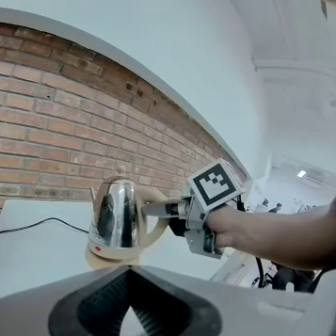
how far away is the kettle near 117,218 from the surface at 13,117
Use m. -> Roughly 0.561 m.
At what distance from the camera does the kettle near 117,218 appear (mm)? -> Roughly 275 mm.
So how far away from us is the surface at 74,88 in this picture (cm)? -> It's about 49.4 cm away.
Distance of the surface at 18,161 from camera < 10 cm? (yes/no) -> No
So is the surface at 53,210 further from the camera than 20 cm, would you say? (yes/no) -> Yes
